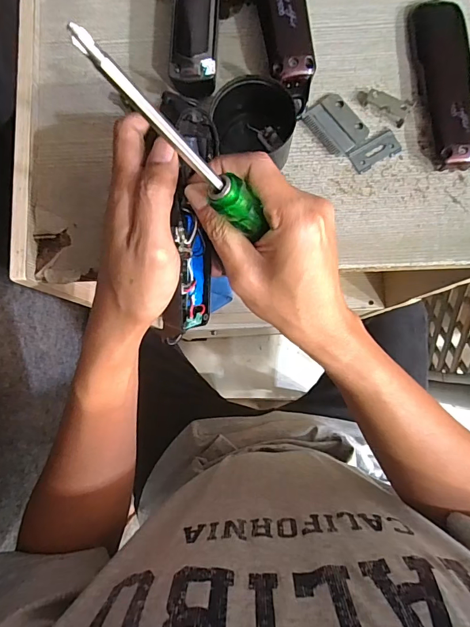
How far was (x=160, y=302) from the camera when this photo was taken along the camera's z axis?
25.8 centimetres

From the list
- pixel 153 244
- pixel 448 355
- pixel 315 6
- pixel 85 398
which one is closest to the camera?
pixel 153 244

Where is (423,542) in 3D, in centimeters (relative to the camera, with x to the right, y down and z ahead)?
(13.4, 16.3, 28.2)

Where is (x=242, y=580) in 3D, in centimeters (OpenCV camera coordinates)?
(0.5, 17.1, 25.5)

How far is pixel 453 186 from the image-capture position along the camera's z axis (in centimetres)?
31.4

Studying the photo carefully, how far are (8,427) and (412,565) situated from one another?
17.67 inches

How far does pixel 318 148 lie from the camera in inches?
12.68

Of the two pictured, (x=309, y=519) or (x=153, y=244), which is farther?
(x=309, y=519)

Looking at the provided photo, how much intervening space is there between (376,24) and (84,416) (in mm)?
395

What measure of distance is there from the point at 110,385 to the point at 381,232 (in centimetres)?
23.9

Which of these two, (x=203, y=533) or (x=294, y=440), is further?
(x=294, y=440)

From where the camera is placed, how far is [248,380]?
1175 millimetres

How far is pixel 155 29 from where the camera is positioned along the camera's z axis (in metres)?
0.338

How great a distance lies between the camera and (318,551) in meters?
0.275

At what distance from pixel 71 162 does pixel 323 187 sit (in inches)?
8.26

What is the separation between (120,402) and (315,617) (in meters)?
0.189

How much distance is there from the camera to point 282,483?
384 millimetres

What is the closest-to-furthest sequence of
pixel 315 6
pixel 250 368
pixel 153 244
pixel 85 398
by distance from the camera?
1. pixel 153 244
2. pixel 85 398
3. pixel 315 6
4. pixel 250 368

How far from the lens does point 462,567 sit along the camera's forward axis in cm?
25.7

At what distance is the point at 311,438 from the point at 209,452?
14.7 centimetres

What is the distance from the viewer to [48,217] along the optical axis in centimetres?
32.3

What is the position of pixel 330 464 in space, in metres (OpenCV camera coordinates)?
(0.104, 0.164, 0.431)

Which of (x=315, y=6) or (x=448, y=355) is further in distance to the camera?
(x=448, y=355)
